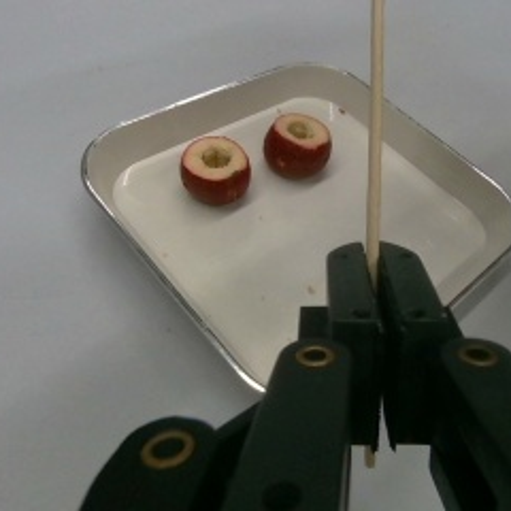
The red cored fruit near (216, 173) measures 3 centimeters across.
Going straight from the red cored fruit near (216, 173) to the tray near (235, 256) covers 3 centimeters.
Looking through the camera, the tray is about 19 centimeters away.
